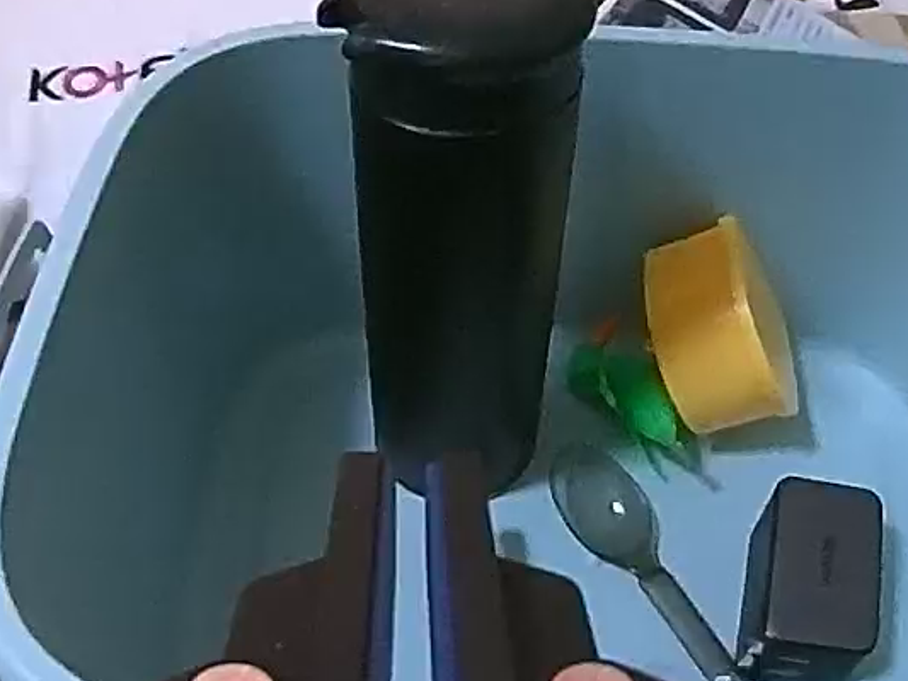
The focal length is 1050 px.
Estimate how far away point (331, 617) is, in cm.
9.2
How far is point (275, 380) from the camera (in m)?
0.43
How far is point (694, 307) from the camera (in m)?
0.37
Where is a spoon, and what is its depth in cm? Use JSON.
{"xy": [609, 518], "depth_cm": 37.6}
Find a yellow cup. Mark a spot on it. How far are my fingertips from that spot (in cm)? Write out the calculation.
Where the fingertips would meet: at (395, 483), depth: about 13.1 cm
Yellow cup: at (714, 319), depth: about 36.4 cm
Ahead = object depth - fingertip depth = 36.4 - 13.1 = 23.3 cm
Right of the fingertips: about 11.4 cm
Down from the fingertips: about 0.4 cm
Total distance = sqrt(ahead^2 + right^2 + down^2) = sqrt(23.3^2 + 11.4^2 + 0.4^2) = 25.9 cm
